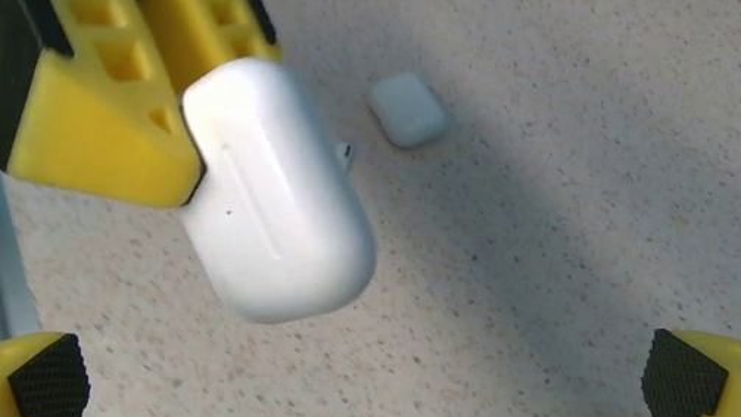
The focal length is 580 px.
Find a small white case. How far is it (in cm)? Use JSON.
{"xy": [407, 108], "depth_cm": 41.4}
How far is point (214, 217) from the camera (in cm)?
12.5
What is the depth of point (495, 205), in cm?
38.7
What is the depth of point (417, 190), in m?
0.396
